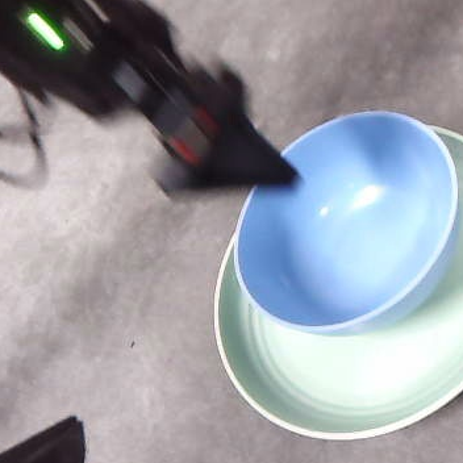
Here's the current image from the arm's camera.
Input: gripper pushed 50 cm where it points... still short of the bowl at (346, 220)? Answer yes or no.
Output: No.
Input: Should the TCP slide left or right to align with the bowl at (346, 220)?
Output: right
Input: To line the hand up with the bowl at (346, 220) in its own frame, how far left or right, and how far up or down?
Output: 3.0 cm right, then 2.5 cm down.
